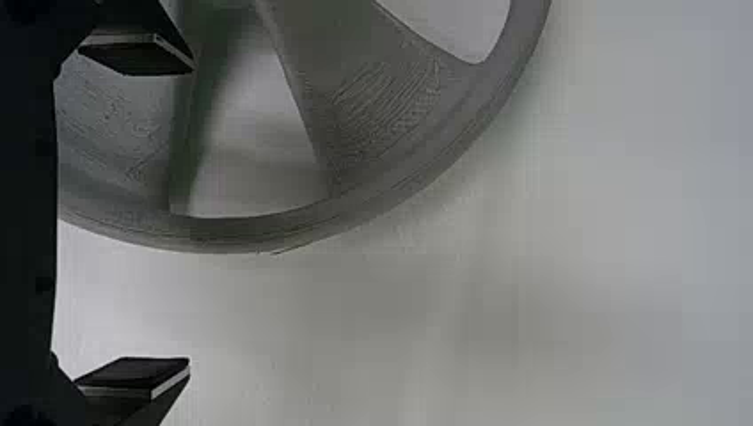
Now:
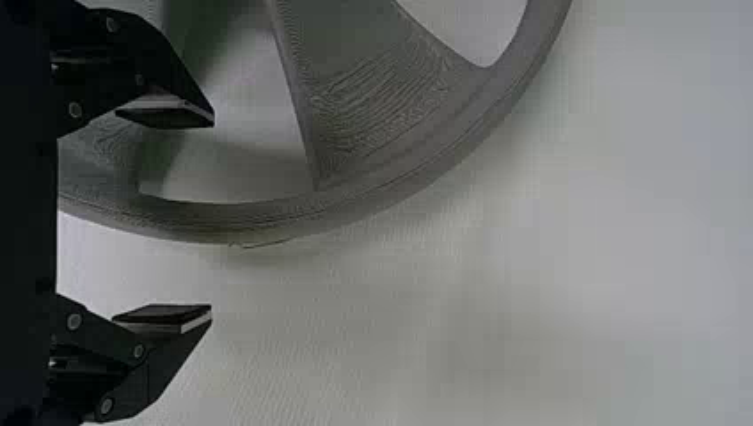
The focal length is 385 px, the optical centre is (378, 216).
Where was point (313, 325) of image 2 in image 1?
[343, 316]
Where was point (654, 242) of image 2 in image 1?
[655, 207]
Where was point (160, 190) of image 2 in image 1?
[189, 207]
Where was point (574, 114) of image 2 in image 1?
[568, 93]
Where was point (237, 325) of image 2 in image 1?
[274, 323]
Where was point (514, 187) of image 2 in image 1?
[517, 169]
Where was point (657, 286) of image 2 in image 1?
[661, 248]
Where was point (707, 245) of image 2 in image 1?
[706, 205]
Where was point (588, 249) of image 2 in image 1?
[593, 220]
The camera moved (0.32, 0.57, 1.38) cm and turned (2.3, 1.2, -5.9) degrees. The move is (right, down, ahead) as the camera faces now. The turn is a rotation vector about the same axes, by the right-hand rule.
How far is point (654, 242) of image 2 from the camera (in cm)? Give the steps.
In image 1: (655, 207)
Lens distortion: small
Without the rotation = (655, 207) rotated by (-2.3, -1.2, 5.9) degrees = (642, 250)
Disparity in x = 642 - 654 = -12 px
Pixels from centre = 642 - 378 = 264 px
Depth = (focal length * move right - pixels from centre * move ahead) / disparity = (385 * 0.32 - 264 * 1.38) / (-12) = (123.2 - 364.32) / (-12) = -241.12 / (-12) = 20.1 cm
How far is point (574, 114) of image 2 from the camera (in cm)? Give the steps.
In image 1: (568, 93)
Lens distortion: small
Without the rotation = (568, 93) rotated by (-2.3, -1.2, 5.9) degrees = (567, 130)
Disparity in y = 130 - 114 = 16 px
Pixels from centre = 130 - 216 = -86 px
Depth = (focal length * move down - pixels from centre * move ahead) / disparity = (385 * 0.57 - (-86) * 1.38) / 16 = (219.45 - (-118.68)) / 16 = 338.13 / 16 = 21.1 cm
